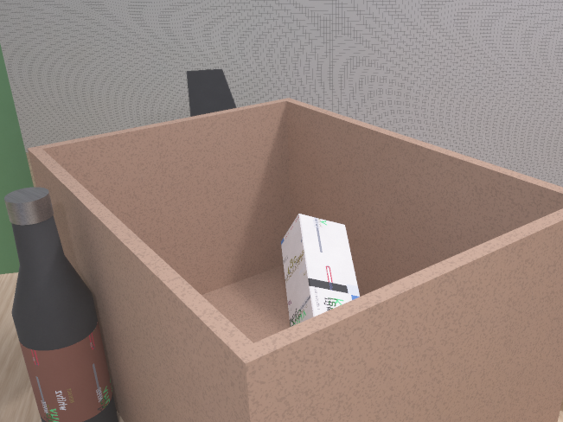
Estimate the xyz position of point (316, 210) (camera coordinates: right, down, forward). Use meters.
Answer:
(0.042, -0.001, 0.724)

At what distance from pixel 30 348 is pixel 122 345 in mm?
68

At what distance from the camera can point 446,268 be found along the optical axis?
0.346 metres

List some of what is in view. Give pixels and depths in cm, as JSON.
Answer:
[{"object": "bottle", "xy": [59, 335], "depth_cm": 46.1}]

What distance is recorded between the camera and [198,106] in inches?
85.84

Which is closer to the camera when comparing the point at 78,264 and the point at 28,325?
the point at 28,325

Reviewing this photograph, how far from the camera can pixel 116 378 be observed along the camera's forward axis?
527mm

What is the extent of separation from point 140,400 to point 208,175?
0.288m

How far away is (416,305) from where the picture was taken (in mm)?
335

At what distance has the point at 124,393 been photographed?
516 millimetres

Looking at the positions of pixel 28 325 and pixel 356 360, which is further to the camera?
pixel 28 325

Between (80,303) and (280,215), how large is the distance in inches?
13.45

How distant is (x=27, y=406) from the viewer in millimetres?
575

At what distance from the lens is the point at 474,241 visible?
52.4 cm

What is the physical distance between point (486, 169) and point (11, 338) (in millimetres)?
533

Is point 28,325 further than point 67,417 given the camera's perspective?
No

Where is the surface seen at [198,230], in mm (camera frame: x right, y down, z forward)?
(-96, 23, 705)

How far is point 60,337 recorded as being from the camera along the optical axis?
1.516 feet
